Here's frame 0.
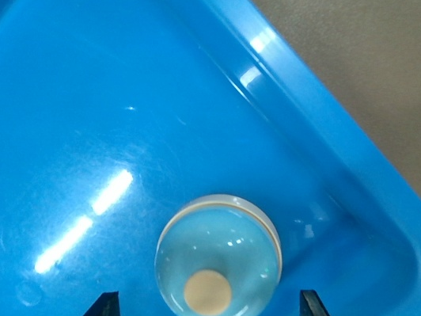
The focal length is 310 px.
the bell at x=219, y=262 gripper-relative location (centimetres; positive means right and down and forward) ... [+0.6, -3.1, -3.3]
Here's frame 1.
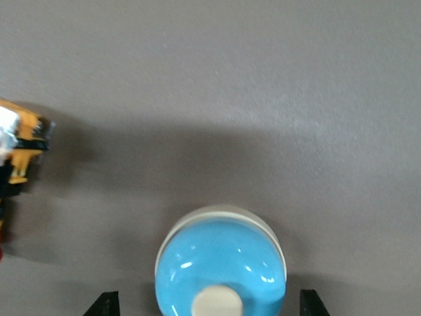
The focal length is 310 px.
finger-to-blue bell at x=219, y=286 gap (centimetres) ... 5.1
